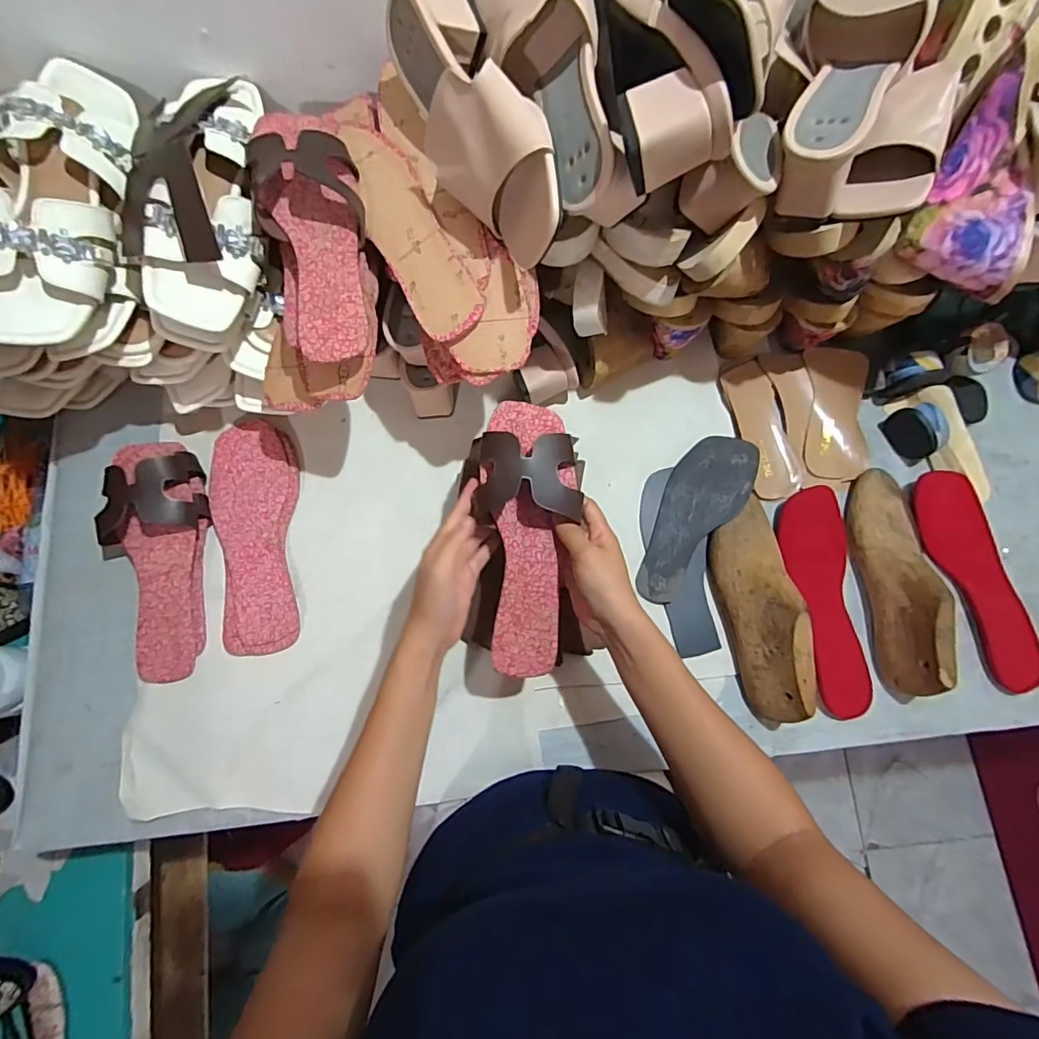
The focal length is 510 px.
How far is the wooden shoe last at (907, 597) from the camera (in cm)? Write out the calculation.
Opposite edges: (878, 468), (929, 696)
Real span ≈ 24.5 cm
Span in pixels = sqrt((929 - 878)^2 + (696 - 468)^2) = 234 px
Distance = focal length * real span / span in pixels = 510 * 24.5 / 234 = 53.4 cm
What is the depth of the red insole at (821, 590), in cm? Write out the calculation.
Opposite edges: (800, 490), (857, 718)
Real span ≈ 25.4 cm
Span in pixels = sqrt((857 - 800)^2 + (718 - 490)^2) = 235 px
Distance = focal length * real span / span in pixels = 510 * 25.4 / 235 = 55.1 cm
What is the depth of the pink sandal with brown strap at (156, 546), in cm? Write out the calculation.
Opposite edges: (152, 443), (152, 683)
Real span ≈ 24.3 cm
Span in pixels = 683 - 443 = 240 px
Distance = focal length * real span / span in pixels = 510 * 24.3 / 240 = 51.6 cm
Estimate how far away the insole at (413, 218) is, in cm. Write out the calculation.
Opposite edges: (339, 117), (469, 332)
Real span ≈ 22.0 cm
Span in pixels = sqrt((469 - 339)^2 + (332 - 117)^2) = 251 px
Distance = focal length * real span / span in pixels = 510 * 22.0 / 251 = 44.7 cm
